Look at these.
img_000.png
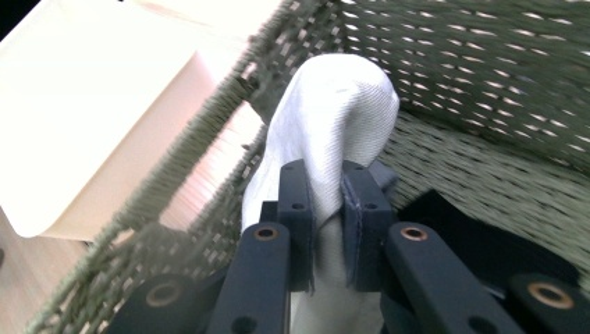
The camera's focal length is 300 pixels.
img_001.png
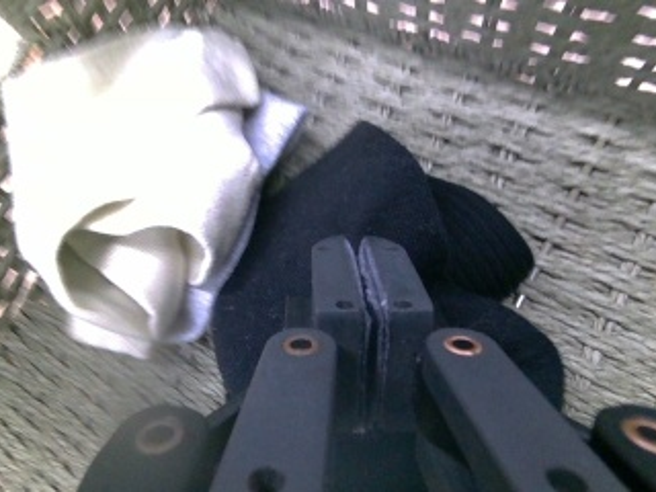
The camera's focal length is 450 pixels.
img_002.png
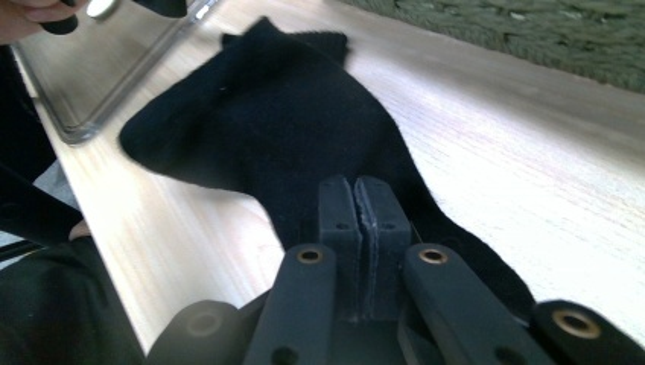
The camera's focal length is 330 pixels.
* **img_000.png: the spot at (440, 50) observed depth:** 174 millimeters
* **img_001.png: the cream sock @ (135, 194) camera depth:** 143 millimeters
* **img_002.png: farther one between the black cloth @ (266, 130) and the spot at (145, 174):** The spot at (145, 174)
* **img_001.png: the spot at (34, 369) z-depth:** 192 millimeters
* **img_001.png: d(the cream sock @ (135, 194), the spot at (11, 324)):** 113 millimeters
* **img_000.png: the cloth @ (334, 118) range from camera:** 102 millimeters
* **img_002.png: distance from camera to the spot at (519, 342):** 48 millimeters
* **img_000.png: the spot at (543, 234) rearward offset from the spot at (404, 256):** 111 millimeters
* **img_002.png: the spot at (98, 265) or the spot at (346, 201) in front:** The spot at (346, 201)
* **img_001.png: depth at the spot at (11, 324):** 199 millimeters
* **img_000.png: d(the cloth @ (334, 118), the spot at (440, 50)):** 113 millimeters
